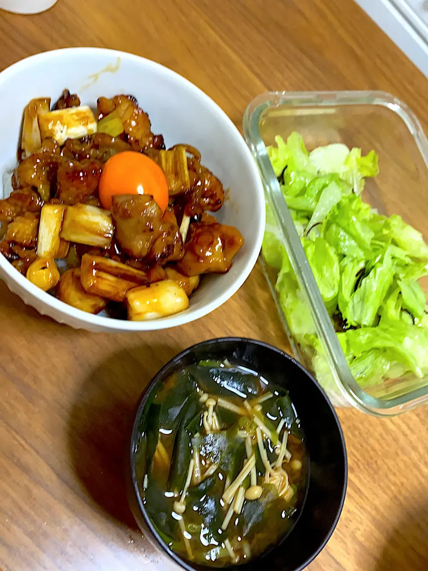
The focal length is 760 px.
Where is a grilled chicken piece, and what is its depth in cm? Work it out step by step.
Position in the image: (146, 229)
Opposite edges: (113, 197), (178, 259)
Size in pixels = √((178 - 113)² + (259 - 197)²) = 90 px
Real size ≈ 4.7 cm
Depth = focal length · real size / size in pixels = 760 · 4.7 / 90 = 39.7 cm
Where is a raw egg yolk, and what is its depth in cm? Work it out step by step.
Position in the image: (132, 179)
Opposite edges: (101, 175), (167, 183)
Size in pixels = √((167 - 101)² + (183 - 175)²) = 66 px
Real size ≈ 3.6 cm
Depth = focal length · real size / size in pixels = 760 · 3.6 / 66 = 41.5 cm
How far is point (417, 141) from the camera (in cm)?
56.1
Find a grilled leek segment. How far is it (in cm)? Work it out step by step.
Position in the image: (109, 277)
Opposite edges: (81, 271), (146, 283)
Size in pixels = √((146 - 81)² + (283 - 271)²) = 66 px
Real size ≈ 3.4 cm
Depth = focal length · real size / size in pixels = 760 · 3.4 / 66 = 39.2 cm
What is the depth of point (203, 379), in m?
0.426
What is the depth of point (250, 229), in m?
0.422
